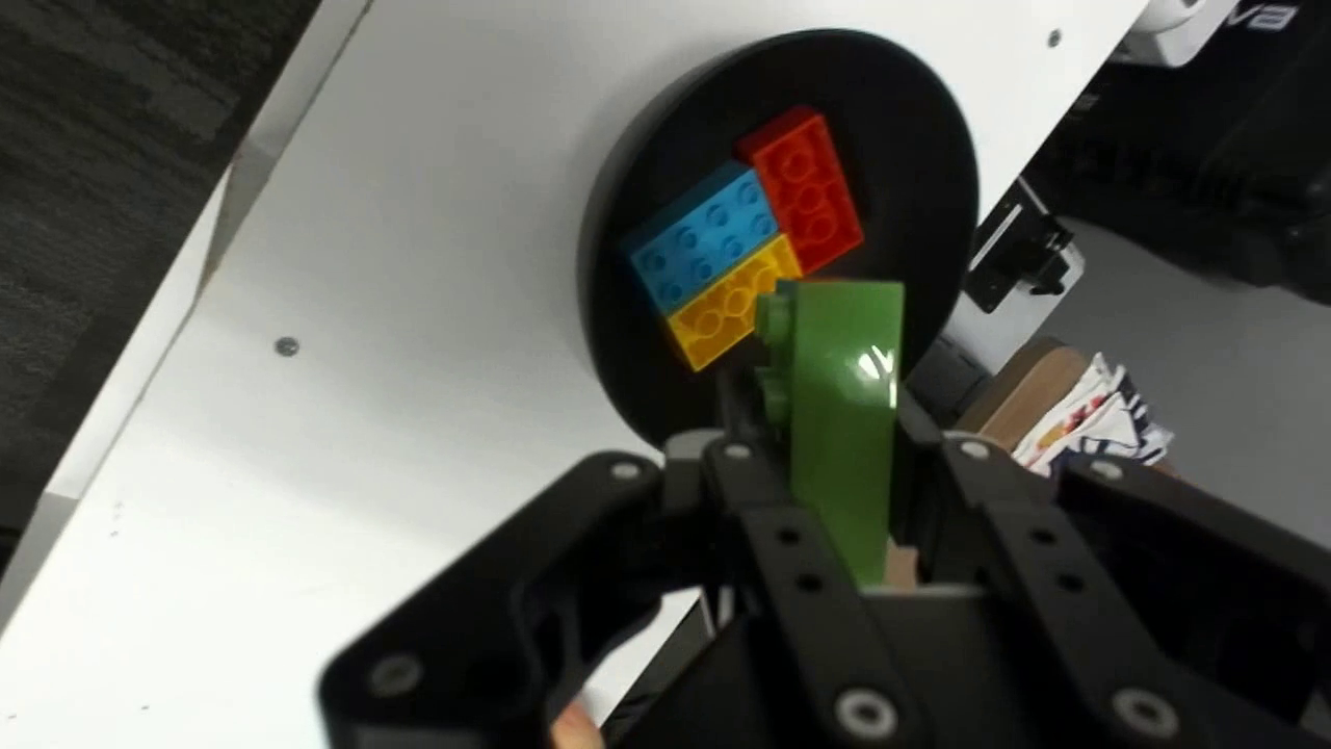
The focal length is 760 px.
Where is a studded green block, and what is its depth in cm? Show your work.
Location: (847, 415)
Endpoints: (776, 428), (893, 435)
Span in pixels = sqrt((893 - 776)**2 + (435 - 428)**2) = 117 px
Real span ~ 2.3 cm
Distance from the camera = focal length * real span / span in pixels = 760 * 2.3 / 117 = 14.9 cm
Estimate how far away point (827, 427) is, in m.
0.150
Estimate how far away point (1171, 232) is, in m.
1.123
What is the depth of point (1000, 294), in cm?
103.2
